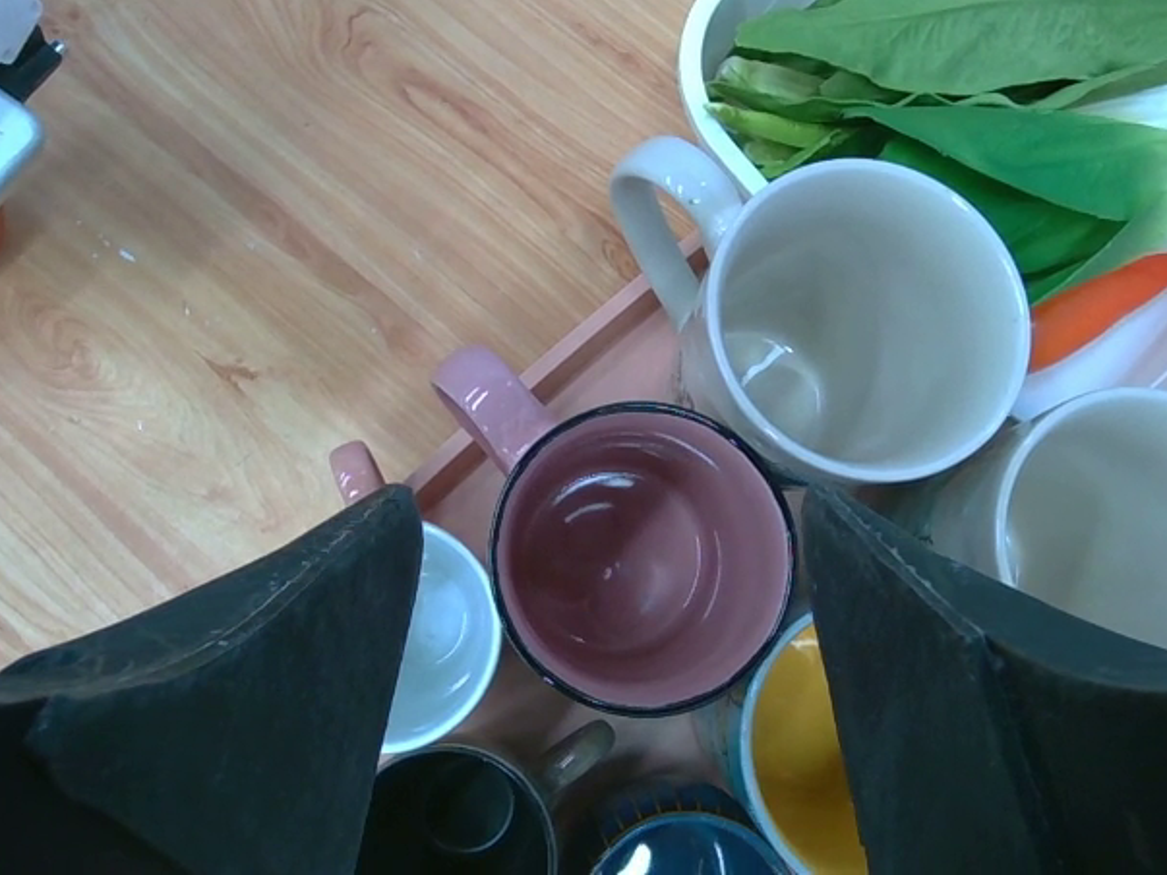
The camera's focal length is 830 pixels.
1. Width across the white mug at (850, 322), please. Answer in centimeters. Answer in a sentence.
The white mug at (850, 322) is approximately 9.0 centimeters in width.
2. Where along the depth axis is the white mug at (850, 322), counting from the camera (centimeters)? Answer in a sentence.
In this image, the depth of the white mug at (850, 322) is roughly 31.5 centimeters.
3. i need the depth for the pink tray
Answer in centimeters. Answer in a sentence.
The estimated depth of the pink tray from the camera is 36.4 centimeters.
